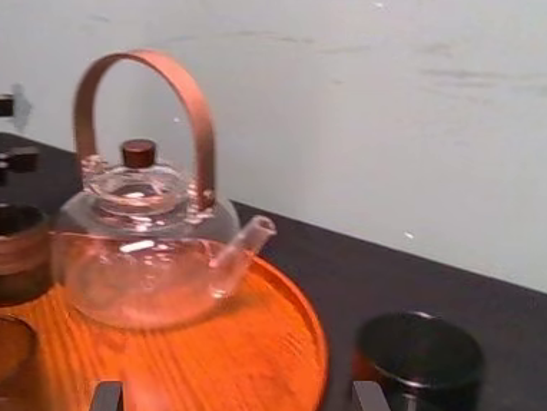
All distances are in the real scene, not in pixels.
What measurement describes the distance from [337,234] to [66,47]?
453 millimetres

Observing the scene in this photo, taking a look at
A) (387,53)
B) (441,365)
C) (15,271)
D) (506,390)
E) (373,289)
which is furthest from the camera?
(387,53)

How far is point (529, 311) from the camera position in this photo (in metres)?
0.44

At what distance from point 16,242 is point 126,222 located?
91 millimetres

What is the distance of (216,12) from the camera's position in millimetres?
582

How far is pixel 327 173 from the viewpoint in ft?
1.84

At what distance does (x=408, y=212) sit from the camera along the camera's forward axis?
1.717 feet

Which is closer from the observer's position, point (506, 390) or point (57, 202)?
point (506, 390)

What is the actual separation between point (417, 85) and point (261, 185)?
0.651 feet

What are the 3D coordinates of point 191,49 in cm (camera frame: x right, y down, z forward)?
(-9.1, -17.0, 61.6)

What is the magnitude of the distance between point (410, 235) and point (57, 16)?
0.54 m

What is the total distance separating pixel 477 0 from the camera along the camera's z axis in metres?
0.45

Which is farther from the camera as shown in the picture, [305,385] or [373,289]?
[373,289]

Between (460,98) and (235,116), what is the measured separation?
0.23m

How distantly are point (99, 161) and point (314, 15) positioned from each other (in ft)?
0.79

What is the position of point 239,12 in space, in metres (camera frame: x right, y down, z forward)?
(-0.034, -0.192, 0.568)

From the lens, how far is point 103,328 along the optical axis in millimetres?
389

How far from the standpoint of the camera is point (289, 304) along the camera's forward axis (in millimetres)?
427

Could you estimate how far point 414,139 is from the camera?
0.50 meters

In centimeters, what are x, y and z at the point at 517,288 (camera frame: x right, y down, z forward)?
(19.5, 6.7, 47.0)

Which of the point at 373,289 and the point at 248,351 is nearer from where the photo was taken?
the point at 248,351

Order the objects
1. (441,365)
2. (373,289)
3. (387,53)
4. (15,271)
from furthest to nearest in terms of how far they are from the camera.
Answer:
(387,53) > (373,289) > (15,271) > (441,365)

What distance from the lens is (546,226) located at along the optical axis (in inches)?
18.17
